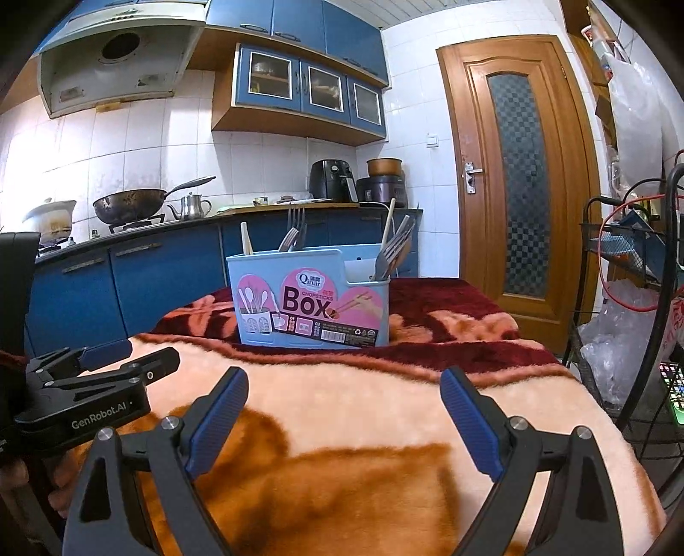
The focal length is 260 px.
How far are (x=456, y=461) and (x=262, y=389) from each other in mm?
168

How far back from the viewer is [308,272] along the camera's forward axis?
273mm

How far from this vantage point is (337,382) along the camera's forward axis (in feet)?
0.737

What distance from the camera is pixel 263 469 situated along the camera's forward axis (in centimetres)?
13.2

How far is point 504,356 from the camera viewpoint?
23.1 centimetres

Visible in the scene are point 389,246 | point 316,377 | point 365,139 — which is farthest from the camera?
point 365,139

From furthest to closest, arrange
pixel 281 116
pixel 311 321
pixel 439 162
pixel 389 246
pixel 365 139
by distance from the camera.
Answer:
1. pixel 365 139
2. pixel 439 162
3. pixel 281 116
4. pixel 311 321
5. pixel 389 246

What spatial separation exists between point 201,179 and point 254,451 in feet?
3.256

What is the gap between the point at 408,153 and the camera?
1.515 metres

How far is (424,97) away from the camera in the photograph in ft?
4.190

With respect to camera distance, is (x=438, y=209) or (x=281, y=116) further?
(x=438, y=209)

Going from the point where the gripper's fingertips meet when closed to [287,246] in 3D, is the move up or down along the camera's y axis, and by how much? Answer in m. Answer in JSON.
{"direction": "up", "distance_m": 0.099}

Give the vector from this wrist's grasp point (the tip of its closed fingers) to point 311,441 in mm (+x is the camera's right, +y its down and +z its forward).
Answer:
(-23, 61, 28)

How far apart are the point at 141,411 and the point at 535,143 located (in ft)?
5.334

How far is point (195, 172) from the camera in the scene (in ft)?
3.499

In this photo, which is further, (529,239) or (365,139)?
(365,139)

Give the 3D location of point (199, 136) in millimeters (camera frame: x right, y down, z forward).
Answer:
(-743, -836, 1026)

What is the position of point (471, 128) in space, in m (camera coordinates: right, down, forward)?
(0.710, -0.927, 1.097)

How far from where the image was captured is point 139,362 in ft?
0.414

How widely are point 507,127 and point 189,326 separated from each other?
1599 millimetres

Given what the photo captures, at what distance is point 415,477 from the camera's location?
12.0 cm

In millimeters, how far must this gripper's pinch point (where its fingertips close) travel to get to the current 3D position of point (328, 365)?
128

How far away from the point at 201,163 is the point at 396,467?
1445 millimetres

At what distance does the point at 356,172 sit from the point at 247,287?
1.811 m

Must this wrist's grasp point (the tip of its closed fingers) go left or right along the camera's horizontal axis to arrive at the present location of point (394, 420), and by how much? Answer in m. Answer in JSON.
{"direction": "right", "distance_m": 0.036}

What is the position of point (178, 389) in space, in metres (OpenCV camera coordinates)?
(-0.161, 0.091, 0.209)
